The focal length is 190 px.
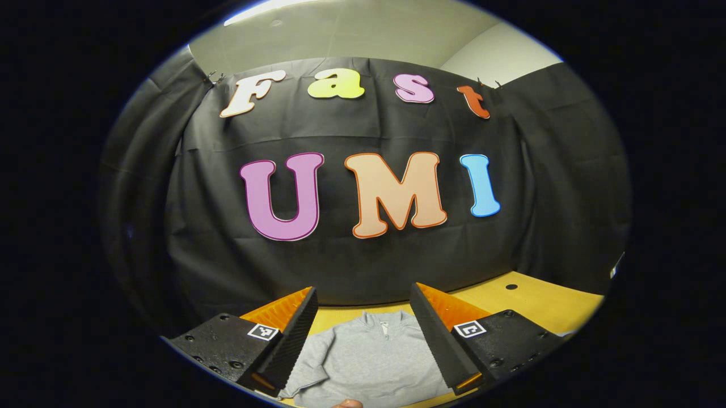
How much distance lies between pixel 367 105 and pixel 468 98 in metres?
0.60

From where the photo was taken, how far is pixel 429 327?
0.275 feet

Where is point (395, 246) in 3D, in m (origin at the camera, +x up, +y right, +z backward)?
(-0.154, 0.111, -0.601)

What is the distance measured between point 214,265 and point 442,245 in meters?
0.86

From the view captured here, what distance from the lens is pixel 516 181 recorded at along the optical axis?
0.62 m

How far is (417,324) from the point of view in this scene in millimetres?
388

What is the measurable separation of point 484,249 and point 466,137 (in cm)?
54.7

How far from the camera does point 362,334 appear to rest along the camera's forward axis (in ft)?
1.27

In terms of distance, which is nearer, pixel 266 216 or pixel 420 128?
pixel 266 216

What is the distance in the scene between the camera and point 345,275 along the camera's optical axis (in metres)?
0.59

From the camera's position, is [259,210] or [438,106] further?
[438,106]

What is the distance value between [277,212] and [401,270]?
0.48 meters

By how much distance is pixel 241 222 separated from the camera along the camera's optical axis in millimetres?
533

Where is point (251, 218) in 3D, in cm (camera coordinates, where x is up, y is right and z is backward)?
(-4.4, -38.0, -53.7)

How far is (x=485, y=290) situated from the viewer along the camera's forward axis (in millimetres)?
523

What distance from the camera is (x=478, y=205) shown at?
0.61 meters

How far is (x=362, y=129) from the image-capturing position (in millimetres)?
602

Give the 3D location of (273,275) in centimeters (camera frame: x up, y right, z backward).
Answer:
(-28.1, -32.2, -55.6)

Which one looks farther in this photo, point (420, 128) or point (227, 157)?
point (420, 128)

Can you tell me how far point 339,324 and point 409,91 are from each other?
41.56 inches

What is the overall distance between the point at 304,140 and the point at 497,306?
939mm
